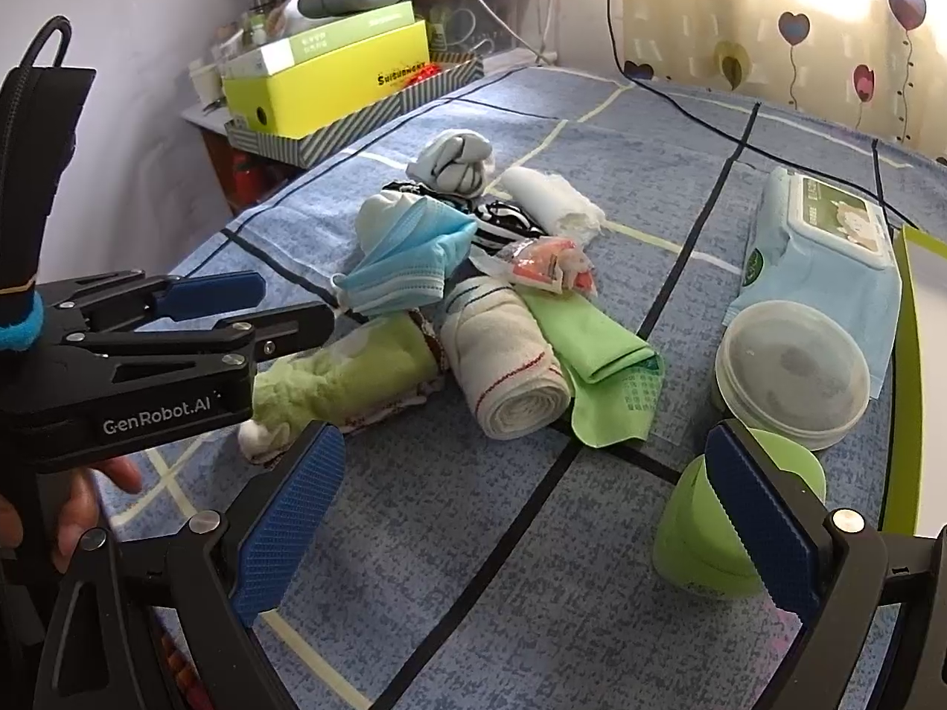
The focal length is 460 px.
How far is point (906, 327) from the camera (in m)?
0.210
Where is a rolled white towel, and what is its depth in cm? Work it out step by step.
Position in the image: (505, 369)
Edges: (456, 381), (541, 331)
Size in pixels = √((541 - 456)² + (381 - 331)²) = 99 px
Real size ≈ 4.4 cm
Distance from the camera = focal length × real size / size in pixels = 460 × 4.4 / 99 = 20.4 cm
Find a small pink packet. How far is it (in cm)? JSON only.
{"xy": [550, 265], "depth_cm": 23.4}
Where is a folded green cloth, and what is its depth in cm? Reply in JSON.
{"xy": [598, 362], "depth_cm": 21.6}
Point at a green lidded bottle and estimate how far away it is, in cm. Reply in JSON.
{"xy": [710, 525], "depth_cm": 11.8}
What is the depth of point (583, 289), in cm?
25.2
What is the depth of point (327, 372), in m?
0.202
